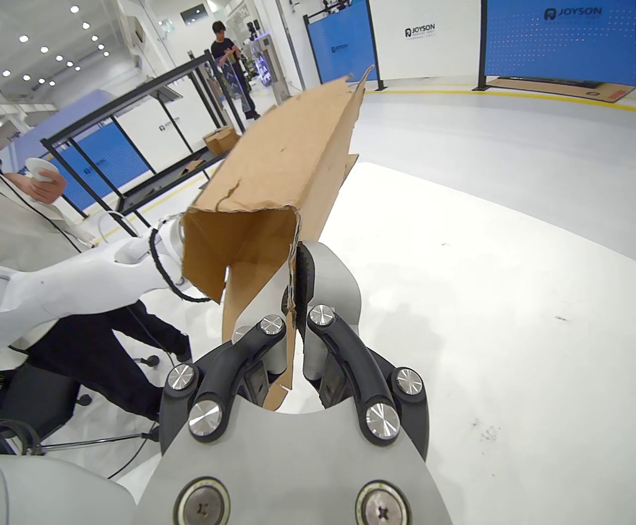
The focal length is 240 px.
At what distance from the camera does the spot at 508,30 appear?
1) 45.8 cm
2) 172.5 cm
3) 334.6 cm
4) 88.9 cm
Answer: 2) 172.5 cm
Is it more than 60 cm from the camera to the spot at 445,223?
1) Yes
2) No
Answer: 2) No
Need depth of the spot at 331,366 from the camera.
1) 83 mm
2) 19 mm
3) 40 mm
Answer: 1) 83 mm
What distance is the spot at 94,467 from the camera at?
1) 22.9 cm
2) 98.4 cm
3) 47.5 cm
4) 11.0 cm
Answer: 2) 98.4 cm
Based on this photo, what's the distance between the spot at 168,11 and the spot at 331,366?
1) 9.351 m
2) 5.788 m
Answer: 2) 5.788 m
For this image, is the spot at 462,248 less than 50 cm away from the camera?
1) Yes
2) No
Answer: 1) Yes
